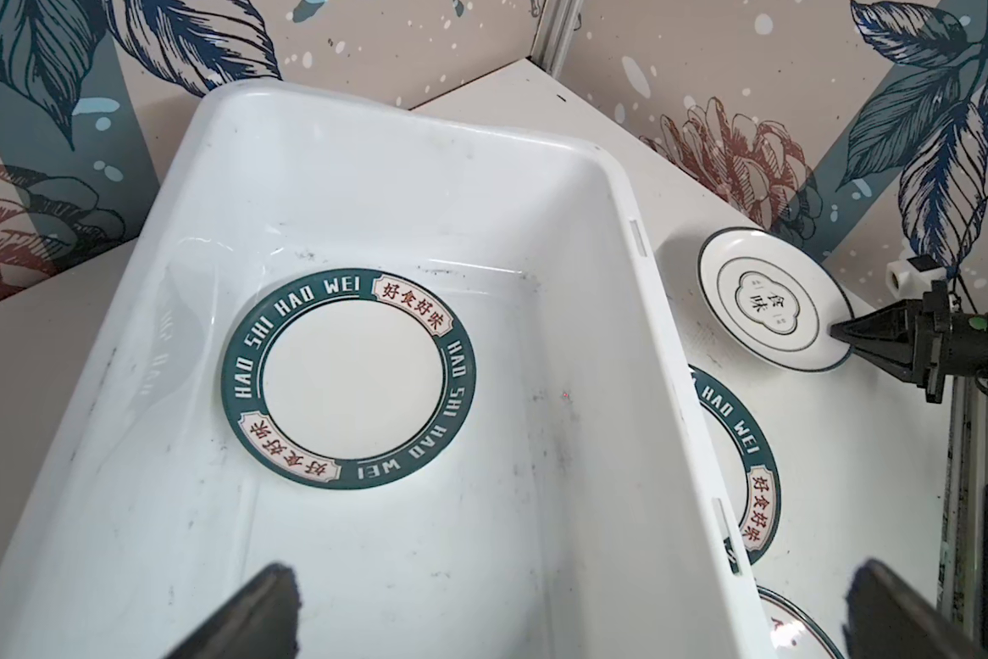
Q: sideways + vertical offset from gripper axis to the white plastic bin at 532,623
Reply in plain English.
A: Move the gripper 2.2 cm left and 28.6 cm down.
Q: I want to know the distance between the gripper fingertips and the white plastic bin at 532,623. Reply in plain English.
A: Looks like 33.9 cm.
